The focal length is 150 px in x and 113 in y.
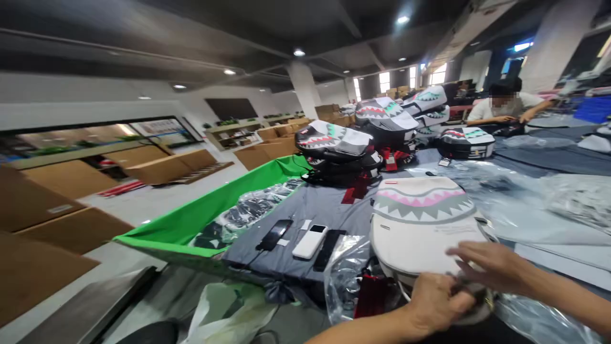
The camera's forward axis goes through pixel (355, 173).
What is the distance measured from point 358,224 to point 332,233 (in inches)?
4.46

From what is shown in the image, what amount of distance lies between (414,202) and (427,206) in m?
0.04

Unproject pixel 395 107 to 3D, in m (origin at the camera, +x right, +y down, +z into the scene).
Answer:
(0.278, -0.615, 1.055)

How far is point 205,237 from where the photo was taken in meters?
1.54

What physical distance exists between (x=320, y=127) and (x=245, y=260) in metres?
0.92

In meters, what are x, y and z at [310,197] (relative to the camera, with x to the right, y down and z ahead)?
(-0.258, 0.185, 0.850)

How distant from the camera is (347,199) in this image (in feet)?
2.56

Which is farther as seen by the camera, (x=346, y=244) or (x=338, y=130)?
(x=338, y=130)

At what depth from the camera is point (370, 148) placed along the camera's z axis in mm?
847

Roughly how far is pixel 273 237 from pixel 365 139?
83.7cm

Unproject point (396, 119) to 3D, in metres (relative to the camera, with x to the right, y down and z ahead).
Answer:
(0.271, -0.465, 0.988)

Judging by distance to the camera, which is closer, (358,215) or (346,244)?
(346,244)

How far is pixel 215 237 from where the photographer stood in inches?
58.33

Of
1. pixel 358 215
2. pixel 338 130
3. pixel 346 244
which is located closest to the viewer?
pixel 346 244

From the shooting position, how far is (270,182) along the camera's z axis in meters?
2.57

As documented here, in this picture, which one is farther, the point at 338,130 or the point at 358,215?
the point at 338,130

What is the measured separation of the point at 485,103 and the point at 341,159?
5.782ft

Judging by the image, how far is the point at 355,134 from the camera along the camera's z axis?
978 mm

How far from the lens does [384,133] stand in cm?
100.3

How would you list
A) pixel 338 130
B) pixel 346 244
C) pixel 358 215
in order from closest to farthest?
1. pixel 346 244
2. pixel 358 215
3. pixel 338 130

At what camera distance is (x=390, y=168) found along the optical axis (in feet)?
3.32

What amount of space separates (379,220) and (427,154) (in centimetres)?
95.0

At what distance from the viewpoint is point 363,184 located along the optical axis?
820 millimetres
